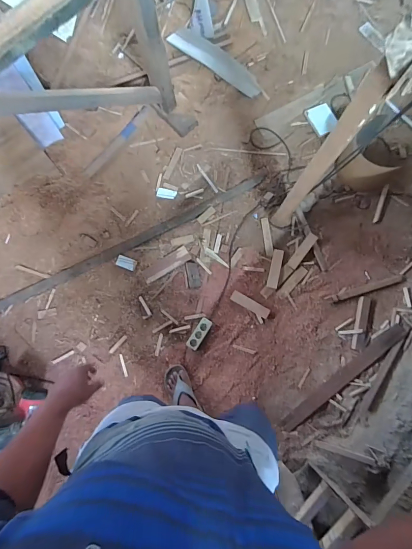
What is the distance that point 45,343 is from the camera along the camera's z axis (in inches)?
59.04

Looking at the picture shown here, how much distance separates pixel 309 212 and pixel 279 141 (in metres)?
0.449

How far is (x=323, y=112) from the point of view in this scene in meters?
1.773

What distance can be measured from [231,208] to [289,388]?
3.198 feet

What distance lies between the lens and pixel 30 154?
1.547m

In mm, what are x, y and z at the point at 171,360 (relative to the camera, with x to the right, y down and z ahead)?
(-178, 431, 1505)

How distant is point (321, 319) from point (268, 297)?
0.286m

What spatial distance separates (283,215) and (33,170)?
4.344 ft

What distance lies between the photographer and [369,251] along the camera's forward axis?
164.7 cm

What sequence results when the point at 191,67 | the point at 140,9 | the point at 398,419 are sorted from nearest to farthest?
the point at 140,9
the point at 398,419
the point at 191,67

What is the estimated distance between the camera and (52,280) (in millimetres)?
1546

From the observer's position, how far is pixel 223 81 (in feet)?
5.903

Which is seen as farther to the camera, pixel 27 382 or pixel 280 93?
pixel 280 93

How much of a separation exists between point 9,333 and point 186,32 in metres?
2.025

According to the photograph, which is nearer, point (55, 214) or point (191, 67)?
point (55, 214)

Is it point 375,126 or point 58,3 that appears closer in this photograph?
point 58,3

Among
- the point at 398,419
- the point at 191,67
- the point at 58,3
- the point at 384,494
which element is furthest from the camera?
the point at 191,67

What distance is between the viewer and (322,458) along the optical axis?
56.21 inches

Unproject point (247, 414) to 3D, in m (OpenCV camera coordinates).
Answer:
(0.111, 0.381, 0.820)

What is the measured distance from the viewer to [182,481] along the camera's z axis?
0.963 feet

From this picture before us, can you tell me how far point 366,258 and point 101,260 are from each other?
1409 millimetres

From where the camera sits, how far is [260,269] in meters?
1.589

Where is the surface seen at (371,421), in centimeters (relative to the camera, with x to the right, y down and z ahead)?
(80.0, 71.3, 148.9)
